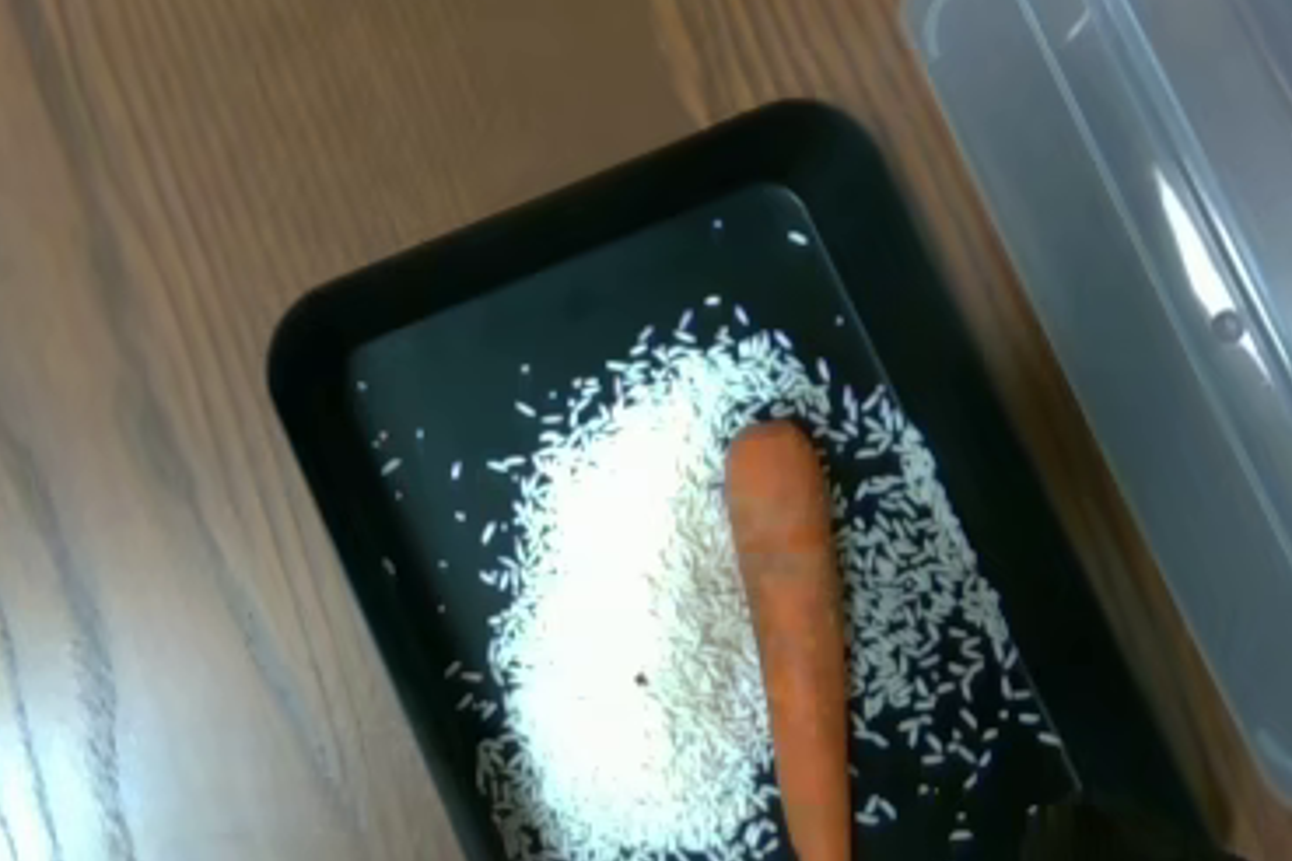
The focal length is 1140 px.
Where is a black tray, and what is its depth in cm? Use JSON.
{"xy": [491, 313], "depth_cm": 35.4}
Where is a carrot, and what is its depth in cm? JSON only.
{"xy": [779, 488], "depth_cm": 32.6}
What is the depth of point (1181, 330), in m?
0.292
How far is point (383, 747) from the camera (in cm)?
33.8
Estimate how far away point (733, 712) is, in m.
0.340
